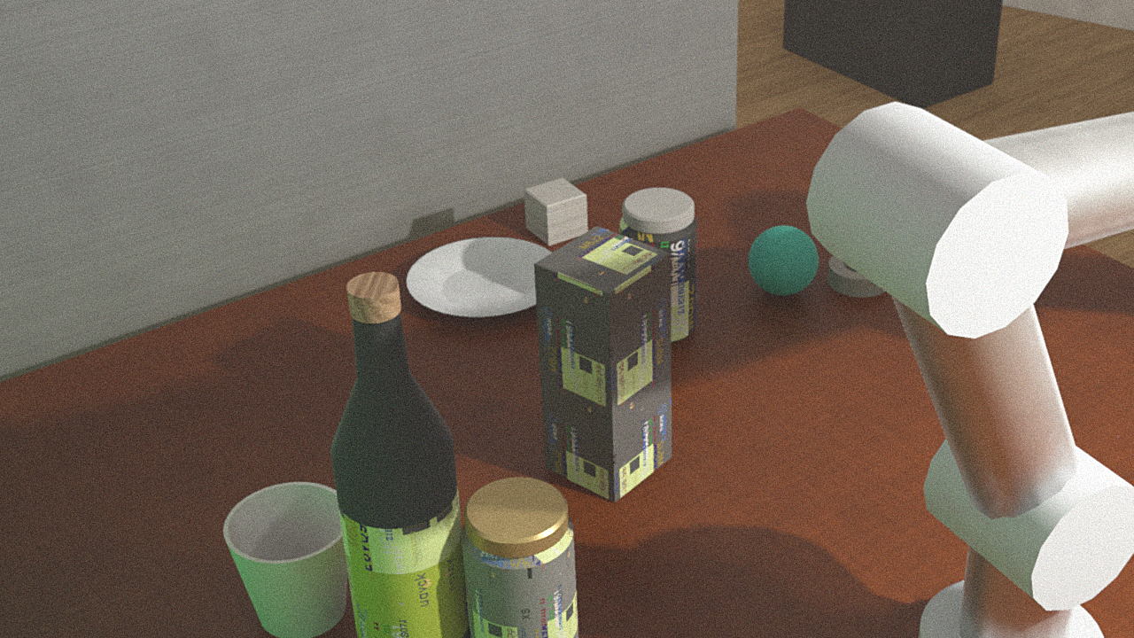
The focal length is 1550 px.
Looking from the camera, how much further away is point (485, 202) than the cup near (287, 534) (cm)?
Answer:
65.4cm
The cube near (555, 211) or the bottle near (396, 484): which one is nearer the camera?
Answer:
the bottle
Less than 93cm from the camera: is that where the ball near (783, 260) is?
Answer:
nope
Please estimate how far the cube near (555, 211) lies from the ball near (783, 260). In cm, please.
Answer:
24.7cm
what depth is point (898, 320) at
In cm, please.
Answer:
140.4cm
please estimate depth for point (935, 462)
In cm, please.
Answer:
96.4cm
